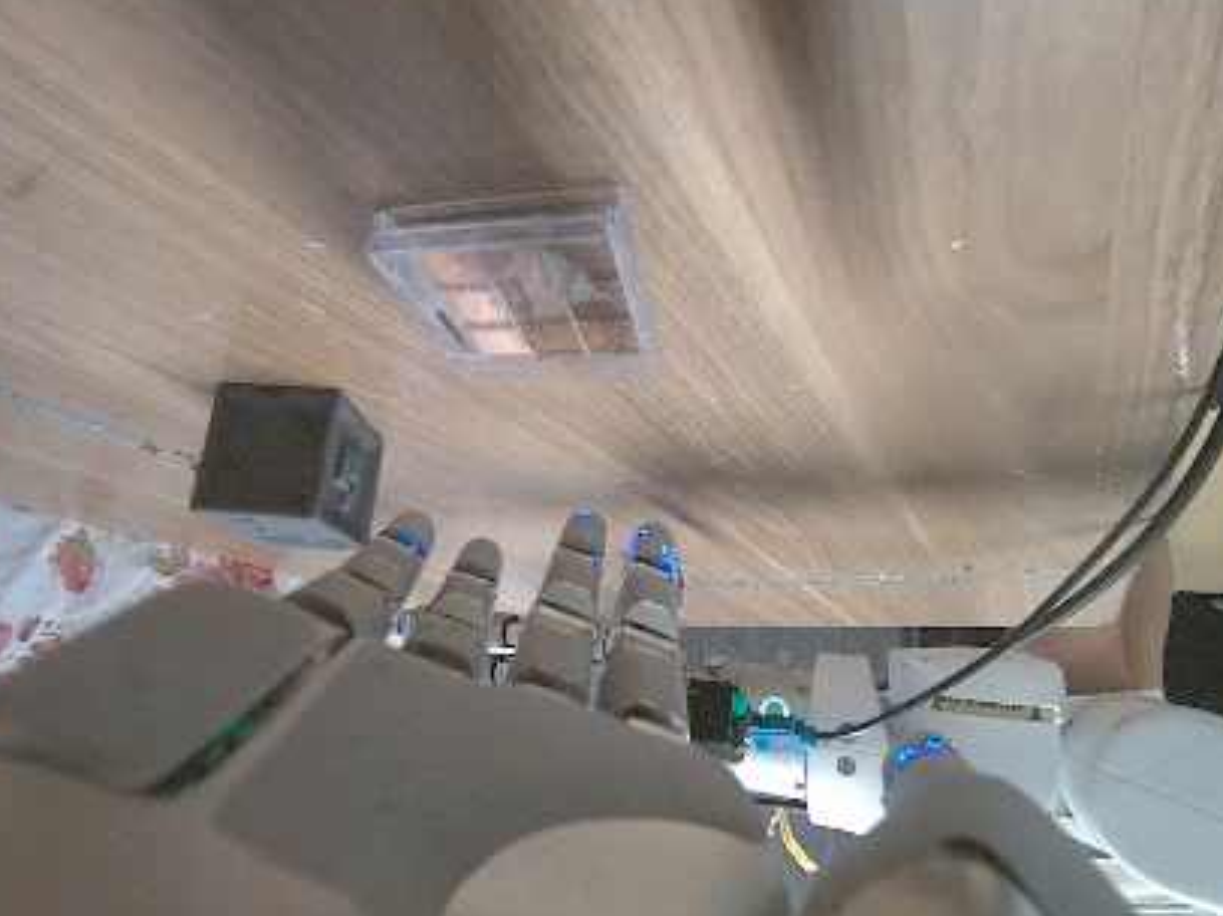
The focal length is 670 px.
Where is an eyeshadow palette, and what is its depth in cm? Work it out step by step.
Pixel: (510, 275)
Endpoints: (405, 298), (636, 280)
Size in the image = sqrt((636 - 405)^2 + (298 - 280)^2) = 232 px
Real size ≈ 6.9 cm
Distance = focal length * real size / size in the image = 670 * 6.9 / 232 = 19.9 cm
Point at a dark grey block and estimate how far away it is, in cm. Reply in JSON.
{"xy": [293, 459], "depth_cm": 27.5}
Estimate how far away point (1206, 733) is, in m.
0.241
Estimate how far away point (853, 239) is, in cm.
17.6
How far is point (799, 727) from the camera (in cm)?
28.4
